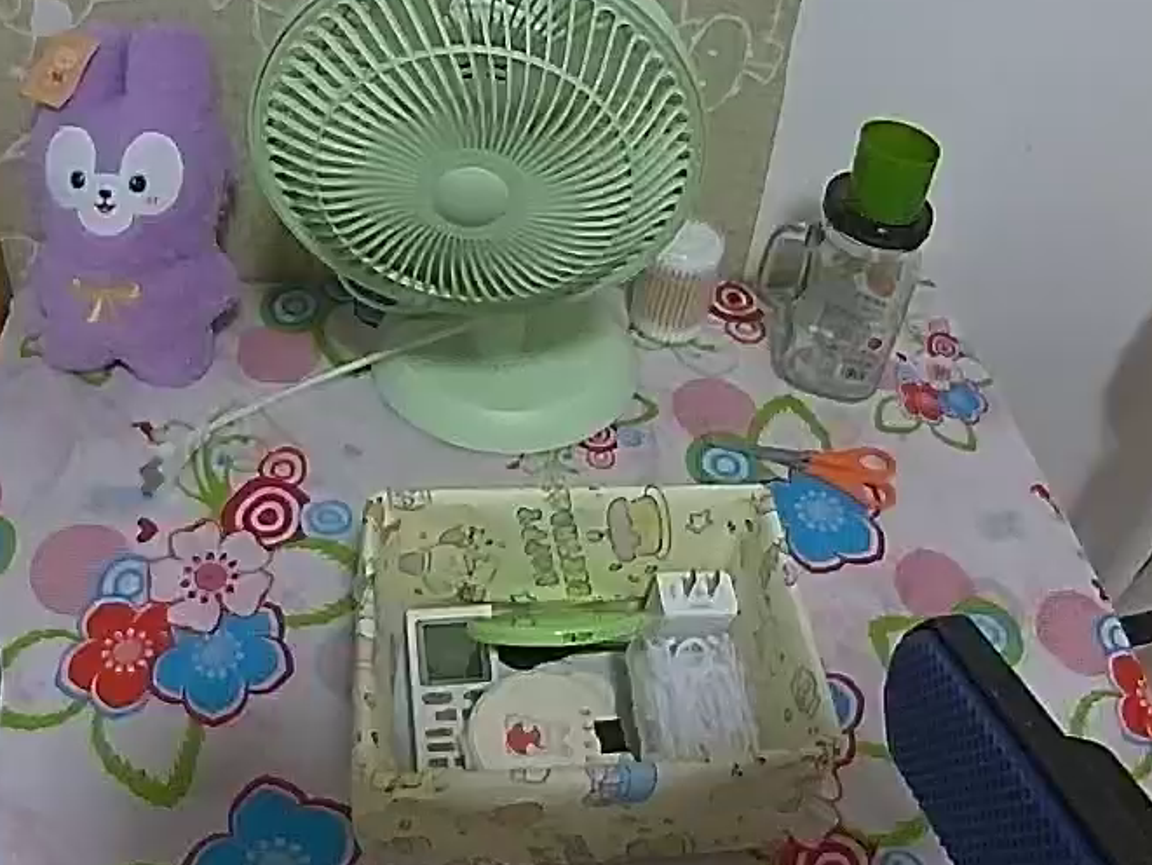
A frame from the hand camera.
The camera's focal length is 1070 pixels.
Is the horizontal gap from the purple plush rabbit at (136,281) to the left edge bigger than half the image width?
no
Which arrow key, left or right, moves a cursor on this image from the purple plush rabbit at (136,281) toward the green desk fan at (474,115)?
right
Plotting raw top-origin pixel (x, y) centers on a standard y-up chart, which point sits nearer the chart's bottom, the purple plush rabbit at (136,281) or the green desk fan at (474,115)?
the green desk fan
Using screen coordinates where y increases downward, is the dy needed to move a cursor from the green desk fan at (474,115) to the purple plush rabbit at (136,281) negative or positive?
positive
